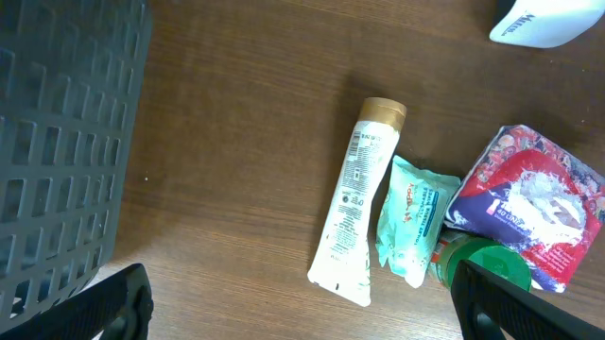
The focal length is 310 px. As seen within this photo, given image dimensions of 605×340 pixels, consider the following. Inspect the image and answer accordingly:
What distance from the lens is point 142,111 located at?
35.8cm

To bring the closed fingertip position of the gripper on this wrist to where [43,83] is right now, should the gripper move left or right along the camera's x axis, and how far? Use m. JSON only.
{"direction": "left", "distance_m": 0.164}

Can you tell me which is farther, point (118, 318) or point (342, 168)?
point (342, 168)

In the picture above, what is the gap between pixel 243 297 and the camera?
357 mm

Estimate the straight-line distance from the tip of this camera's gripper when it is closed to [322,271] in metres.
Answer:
0.256

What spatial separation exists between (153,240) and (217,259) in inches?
3.08

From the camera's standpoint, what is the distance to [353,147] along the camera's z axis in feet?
1.073

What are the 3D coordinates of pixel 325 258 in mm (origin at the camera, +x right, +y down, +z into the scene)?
(24, 95, 335)

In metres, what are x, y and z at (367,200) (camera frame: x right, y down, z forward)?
(0.065, 0.030, 0.314)

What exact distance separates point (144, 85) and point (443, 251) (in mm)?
384

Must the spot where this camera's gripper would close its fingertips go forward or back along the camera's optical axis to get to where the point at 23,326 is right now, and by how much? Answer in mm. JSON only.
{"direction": "back", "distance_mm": 31}

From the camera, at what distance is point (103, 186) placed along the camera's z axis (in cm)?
30.1

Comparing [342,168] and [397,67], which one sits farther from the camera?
[397,67]

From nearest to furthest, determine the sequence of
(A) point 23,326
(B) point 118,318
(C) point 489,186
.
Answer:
(A) point 23,326 < (B) point 118,318 < (C) point 489,186

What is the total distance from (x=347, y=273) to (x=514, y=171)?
198 millimetres

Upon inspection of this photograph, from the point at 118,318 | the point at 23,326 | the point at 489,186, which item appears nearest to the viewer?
the point at 23,326

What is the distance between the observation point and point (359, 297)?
319mm

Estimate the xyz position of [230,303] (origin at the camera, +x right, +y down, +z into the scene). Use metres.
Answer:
(-0.085, 0.155, 0.357)

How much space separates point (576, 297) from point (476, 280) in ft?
1.364

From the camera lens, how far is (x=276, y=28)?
362 millimetres

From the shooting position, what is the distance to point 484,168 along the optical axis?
1.044 feet

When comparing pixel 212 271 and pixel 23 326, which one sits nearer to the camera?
pixel 23 326

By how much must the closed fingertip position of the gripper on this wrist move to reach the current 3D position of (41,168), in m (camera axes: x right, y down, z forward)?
(-0.176, -0.035, 0.110)

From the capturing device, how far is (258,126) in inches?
14.18

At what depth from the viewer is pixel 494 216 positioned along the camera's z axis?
304 mm

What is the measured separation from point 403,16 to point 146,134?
33.5cm

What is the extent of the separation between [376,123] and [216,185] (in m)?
0.194
